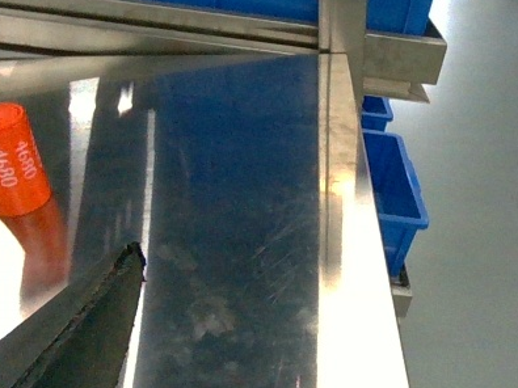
the capacitor at (7, 159) L/R ... left
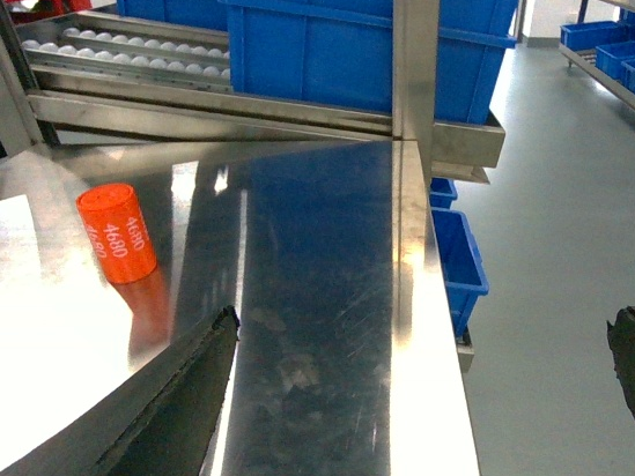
the capacitor L/R ... left
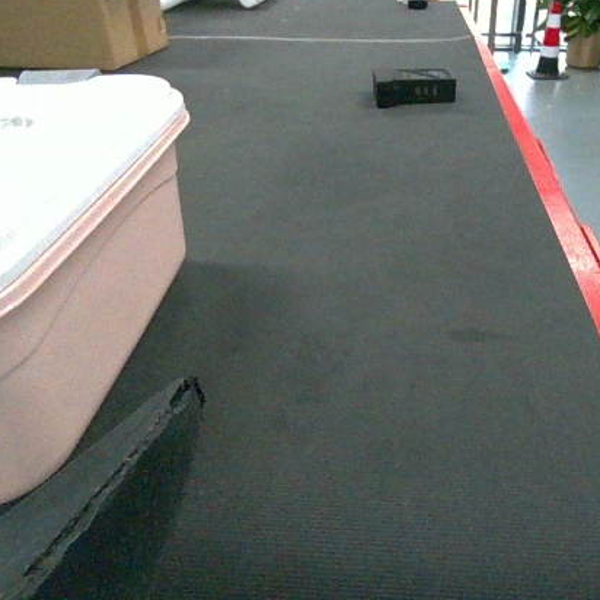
the box L/R ... left
